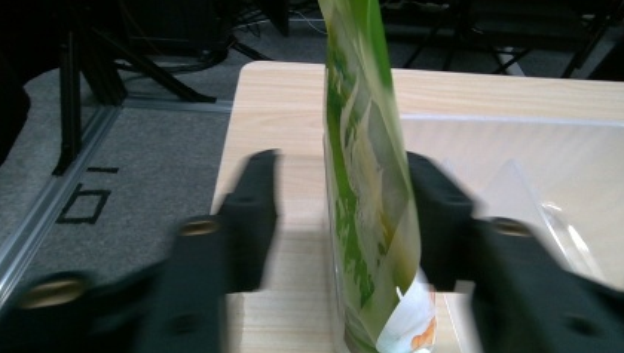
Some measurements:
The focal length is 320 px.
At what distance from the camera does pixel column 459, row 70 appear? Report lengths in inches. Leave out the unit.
58.5
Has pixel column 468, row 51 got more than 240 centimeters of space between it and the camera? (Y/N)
N
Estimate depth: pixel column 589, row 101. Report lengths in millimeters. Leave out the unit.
392
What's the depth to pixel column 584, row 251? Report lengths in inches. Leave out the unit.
10.2
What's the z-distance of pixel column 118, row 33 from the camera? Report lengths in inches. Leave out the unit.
46.8
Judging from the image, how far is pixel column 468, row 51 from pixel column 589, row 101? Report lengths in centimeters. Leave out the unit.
139.5
